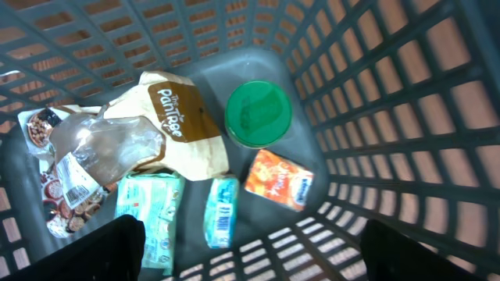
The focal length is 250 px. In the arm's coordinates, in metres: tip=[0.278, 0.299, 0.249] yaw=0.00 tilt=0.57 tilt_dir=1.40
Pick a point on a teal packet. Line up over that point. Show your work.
Teal packet: pixel (221, 209)
Spot straight below the gripper: (232, 189)
Error right in the picture: about -0.012 m
Error up in the picture: about -0.021 m
Picture right, in the arm's axes = (cos(yaw), sin(yaw)) = (cos(0.00), sin(0.00)) = (1.000, 0.000)
Picture up, in the arm's axes = (-sin(yaw), cos(yaw)) = (0.000, 1.000)
Move = error right * picture right + error up * picture up = -0.012 * (1.000, 0.000) + (-0.021) * (0.000, 1.000) = (-0.012, -0.021) m
New position = tip + move = (0.278, 0.299) + (-0.012, -0.021) = (0.266, 0.278) m
Length of the move = sqrt((-0.012)^2 + (-0.021)^2) = 0.024 m
Lined up already (within 0.02 m)? 0.024 >= 0.02, so no
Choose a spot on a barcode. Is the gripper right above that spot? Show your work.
Barcode: pixel (76, 193)
Spot straight below the gripper: (232, 189)
Error right in the picture: about -0.159 m
Error up in the picture: about -0.004 m
Picture right, in the arm's axes = (cos(yaw), sin(yaw)) = (cos(0.00), sin(0.00)) = (1.000, 0.000)
Picture up, in the arm's axes = (-sin(yaw), cos(yaw)) = (0.000, 1.000)
Move = error right * picture right + error up * picture up = -0.159 * (1.000, 0.000) + (-0.004) * (0.000, 1.000) = (-0.159, -0.004) m
New position = tip + move = (0.278, 0.299) + (-0.159, -0.004) = (0.119, 0.295) m
Length of the move = sqrt((-0.159)^2 + (-0.004)^2) = 0.159 m
Lined up (within 0.02 m)? 0.159 >= 0.02, so no
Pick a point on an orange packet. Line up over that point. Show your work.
Orange packet: pixel (278, 180)
Spot straight below the gripper: (232, 189)
Error right in the picture: about 0.053 m
Error up in the picture: about 0.009 m
Picture right, in the arm's axes = (cos(yaw), sin(yaw)) = (cos(0.00), sin(0.00)) = (1.000, 0.000)
Picture up, in the arm's axes = (-sin(yaw), cos(yaw)) = (0.000, 1.000)
Move = error right * picture right + error up * picture up = 0.053 * (1.000, 0.000) + 0.009 * (0.000, 1.000) = (0.053, 0.009) m
New position = tip + move = (0.278, 0.299) + (0.053, 0.009) = (0.331, 0.308) m
Length of the move = sqrt(0.053^2 + 0.009^2) = 0.054 m
Lined up already (within 0.02 m)? 0.054 >= 0.02, so no
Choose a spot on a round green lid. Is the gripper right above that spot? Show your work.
Round green lid: pixel (259, 106)
Spot straight below the gripper: (232, 189)
Error right in the picture: about 0.024 m
Error up in the picture: about 0.083 m
Picture right, in the arm's axes = (cos(yaw), sin(yaw)) = (cos(0.00), sin(0.00)) = (1.000, 0.000)
Picture up, in the arm's axes = (-sin(yaw), cos(yaw)) = (0.000, 1.000)
Move = error right * picture right + error up * picture up = 0.024 * (1.000, 0.000) + 0.083 * (0.000, 1.000) = (0.024, 0.083) m
New position = tip + move = (0.278, 0.299) + (0.024, 0.083) = (0.302, 0.382) m
Length of the move = sqrt(0.024^2 + 0.083^2) = 0.086 m
Lined up (within 0.02 m)? 0.086 >= 0.02, so no
